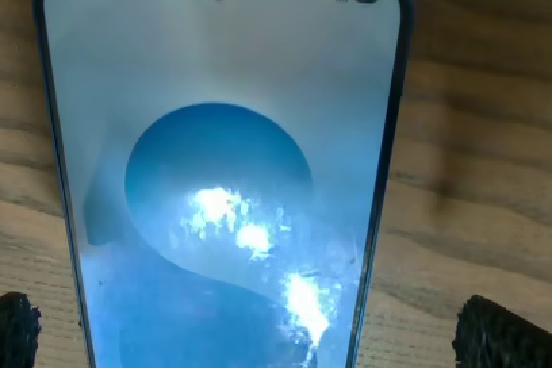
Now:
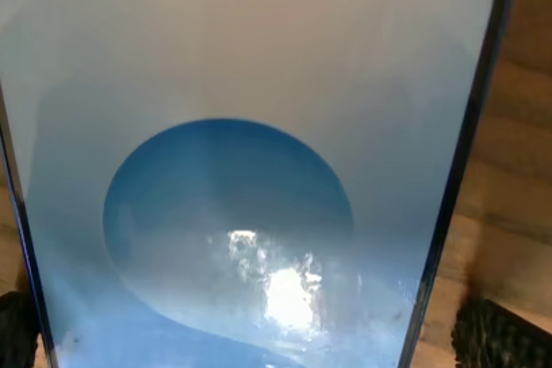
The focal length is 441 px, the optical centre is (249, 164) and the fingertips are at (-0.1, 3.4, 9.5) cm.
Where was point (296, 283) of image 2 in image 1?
[269, 233]
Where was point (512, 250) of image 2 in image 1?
[428, 204]
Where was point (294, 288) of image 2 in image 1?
[263, 237]
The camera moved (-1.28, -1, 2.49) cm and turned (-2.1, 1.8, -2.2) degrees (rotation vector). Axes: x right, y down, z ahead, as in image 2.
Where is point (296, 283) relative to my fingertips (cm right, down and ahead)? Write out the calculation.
Same point in image 1: (269, 233)
Lens distortion: small
Corrected for the turn = (269, 233) rotated by (2.1, -1.8, 2.2) degrees = (253, 217)
Parallax in y = 217 - 283 = -66 px
Pixels from centre = 217 - 164 = 53 px
Depth = (focal length * move down - pixels from centre * move ahead) / parallax = (441 * (-1) - 53 * 2.49) / (-66) = (-441 - 131.97) / (-66) = -572.97 / (-66) = 8.7 cm
Right of the camera = (x - centre x) * depth / focal length = (296 - 249) * 8.7 / 441 = 0.9 cm
Down from the camera = (y - centre y) * depth / focal length = (283 - 164) * 8.7 / 441 = 2.3 cm
Offset = (right, down, depth) - fingertips = (0.9, 2.3, 8.7) - (-0.1, 3.4, 9.5) = (1.0, -1.1, -0.8) cm
Between the fingers? maybe
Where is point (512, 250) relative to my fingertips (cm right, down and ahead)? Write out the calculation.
Same point in image 1: (428, 204)
Lens distortion: small
Corrected for the turn = (428, 204) rotated by (2.1, -1.8, 2.2) degrees = (410, 194)
Parallax in x = 410 - 512 = -102 px
Pixels from centre = 410 - 249 = 161 px
Depth = (focal length * move right - pixels from centre * move ahead) / parallax = (441 * (-1.28) - 161 * 2.49) / (-102) = (-564.48 - 400.89) / (-102) = -965.37 / (-102) = 9.5 cm
Right of the camera = (x - centre x) * depth / focal length = (512 - 249) * 9.5 / 441 = 5.7 cm
Down from the camera = (y - centre y) * depth / focal length = (250 - 164) * 9.5 / 441 = 1.9 cm
Offset = (right, down, depth) - fingertips = (5.7, 1.9, 9.5) - (-0.1, 3.4, 9.5) = (5.8, -1.5, 0.0) cm
Between the fingers? no
